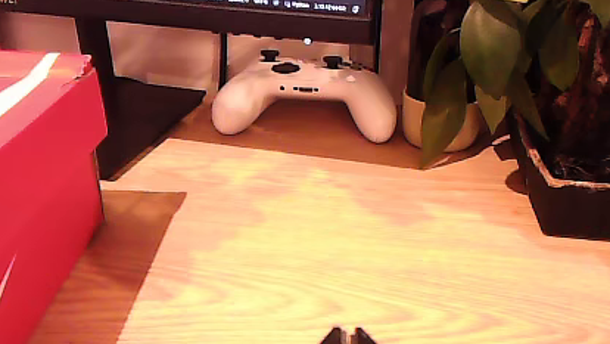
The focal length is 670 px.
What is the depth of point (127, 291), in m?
0.381
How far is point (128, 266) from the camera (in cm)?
40.3
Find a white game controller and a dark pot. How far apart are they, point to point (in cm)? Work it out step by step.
White game controller: pixel (271, 80), depth ≈ 57.7 cm
Dark pot: pixel (572, 208), depth ≈ 42.8 cm
Difference in the image plane ≈ 23.3 cm
Depth difference = 57.7 - 42.8 = 14.9 cm
Total distance = √(difference in the image plane² + depth difference²) = √(23.3² + 14.9²) = 27.7 cm
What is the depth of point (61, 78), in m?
0.371
